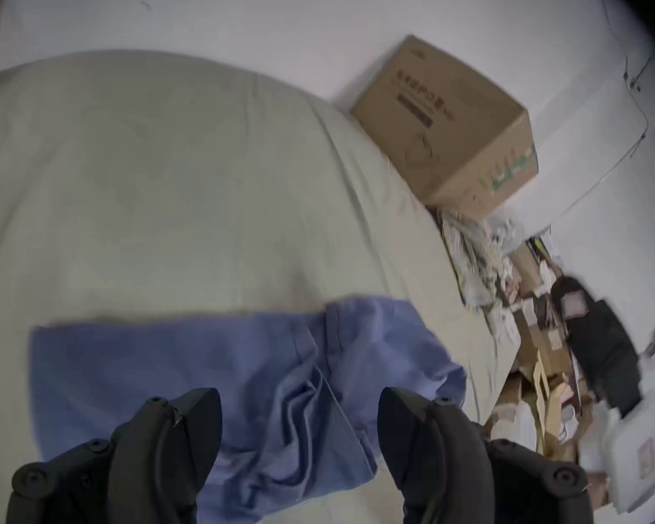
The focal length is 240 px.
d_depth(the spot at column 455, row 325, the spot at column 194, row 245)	24.4 centimetres
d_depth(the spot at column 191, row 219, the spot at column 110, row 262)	7.3 centimetres
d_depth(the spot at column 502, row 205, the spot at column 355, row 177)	52.3 centimetres
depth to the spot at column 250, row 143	36.5 centimetres
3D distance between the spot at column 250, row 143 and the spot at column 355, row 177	24.8 centimetres
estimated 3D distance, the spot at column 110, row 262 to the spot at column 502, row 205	144.8 centimetres
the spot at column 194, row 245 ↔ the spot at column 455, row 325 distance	48.6 centimetres
